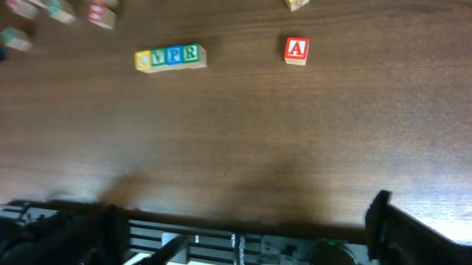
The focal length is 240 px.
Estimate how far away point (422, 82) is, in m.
0.325
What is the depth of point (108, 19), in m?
0.455
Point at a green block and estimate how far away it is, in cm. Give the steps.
Pixel: (190, 48)
Edges: (190, 44), (192, 62)
Apparent span = √((192 - 190)² + (62 - 44)²) = 18 px
Real span ≈ 2.9 cm
Depth = focal length × real span / apparent span = 240 × 2.9 / 18 = 38.7 cm
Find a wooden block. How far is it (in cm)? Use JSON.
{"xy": [64, 11], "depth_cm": 47.6}
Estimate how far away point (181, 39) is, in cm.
42.6
